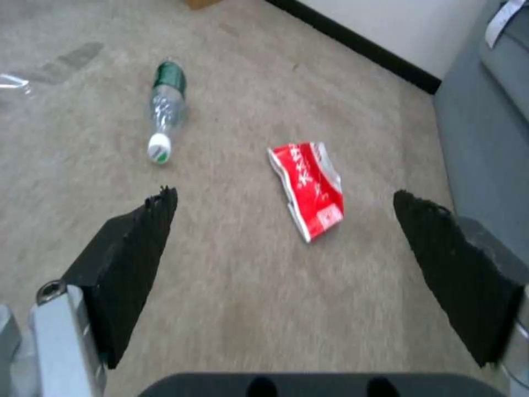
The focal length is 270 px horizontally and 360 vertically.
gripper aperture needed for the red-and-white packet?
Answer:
8.5 centimetres
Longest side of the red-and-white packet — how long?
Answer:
14.2 centimetres
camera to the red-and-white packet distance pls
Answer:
45.5 centimetres
